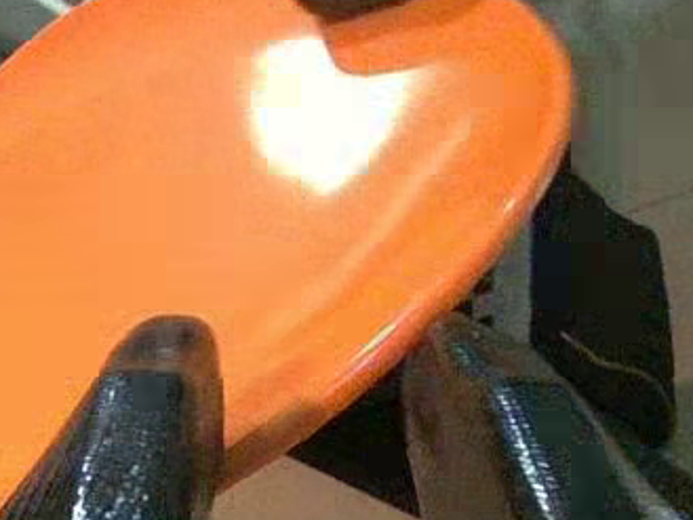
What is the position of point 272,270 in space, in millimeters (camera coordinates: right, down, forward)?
(-16, 2, 180)

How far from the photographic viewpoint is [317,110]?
0.690 ft

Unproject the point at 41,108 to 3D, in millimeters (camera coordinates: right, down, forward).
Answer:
(-102, -51, 276)

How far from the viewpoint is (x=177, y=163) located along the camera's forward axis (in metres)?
0.23

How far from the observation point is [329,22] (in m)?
0.22

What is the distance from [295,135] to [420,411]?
0.13m

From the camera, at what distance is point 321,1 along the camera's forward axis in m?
0.21

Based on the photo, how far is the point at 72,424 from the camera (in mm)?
71

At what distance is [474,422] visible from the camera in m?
0.08

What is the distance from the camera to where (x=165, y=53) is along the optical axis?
0.860ft

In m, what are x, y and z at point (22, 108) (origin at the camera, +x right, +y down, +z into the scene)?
(-0.109, -0.051, 0.279)

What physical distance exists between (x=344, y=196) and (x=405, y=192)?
1.7cm

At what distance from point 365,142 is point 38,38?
5.99 inches

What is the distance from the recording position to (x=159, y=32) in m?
0.27

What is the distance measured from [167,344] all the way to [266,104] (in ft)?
0.48

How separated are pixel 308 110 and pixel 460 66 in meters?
0.04

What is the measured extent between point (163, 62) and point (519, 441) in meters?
0.21

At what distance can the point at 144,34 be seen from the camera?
0.27 m
